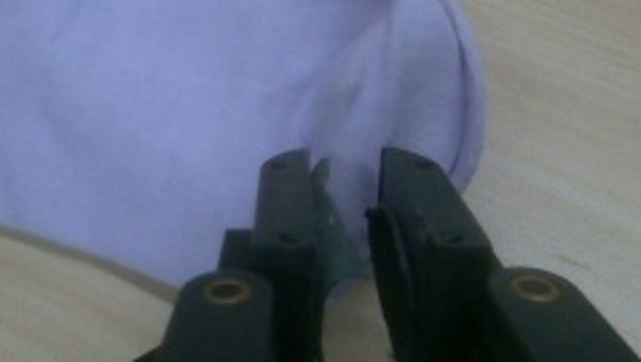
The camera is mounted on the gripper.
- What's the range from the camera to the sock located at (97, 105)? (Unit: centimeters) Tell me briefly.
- Roughly 14.3 cm from the viewpoint.
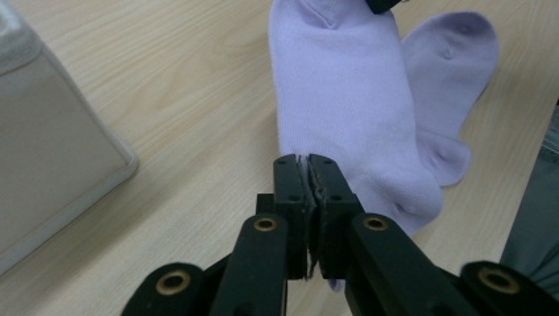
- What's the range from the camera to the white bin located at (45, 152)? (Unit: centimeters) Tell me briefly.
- Roughly 12.9 cm from the viewpoint.
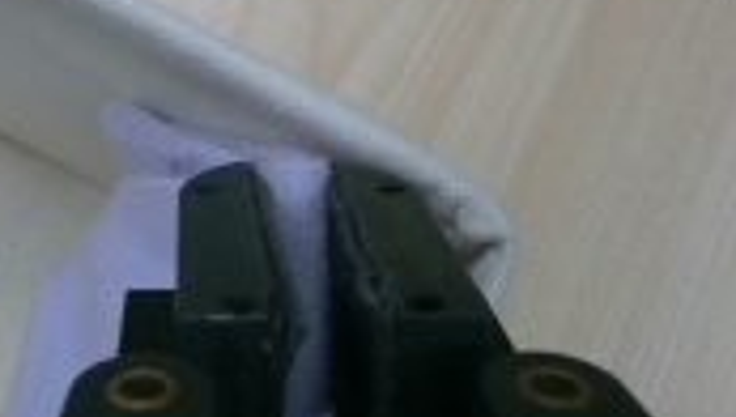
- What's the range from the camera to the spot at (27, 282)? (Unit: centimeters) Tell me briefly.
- Roughly 19.9 cm from the viewpoint.
